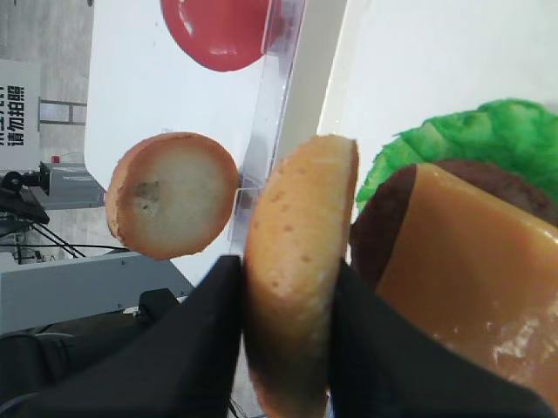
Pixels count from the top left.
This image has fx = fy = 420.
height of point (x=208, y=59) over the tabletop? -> roughly 55 mm
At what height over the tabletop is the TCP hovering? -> roughly 123 mm
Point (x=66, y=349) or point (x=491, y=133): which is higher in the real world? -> point (x=66, y=349)
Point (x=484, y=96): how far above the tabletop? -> roughly 0 mm
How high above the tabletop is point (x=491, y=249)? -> roughly 57 mm
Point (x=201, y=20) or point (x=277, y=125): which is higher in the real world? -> point (x=201, y=20)
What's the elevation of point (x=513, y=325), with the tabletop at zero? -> roughly 56 mm
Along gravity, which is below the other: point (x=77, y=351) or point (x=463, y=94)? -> point (x=463, y=94)
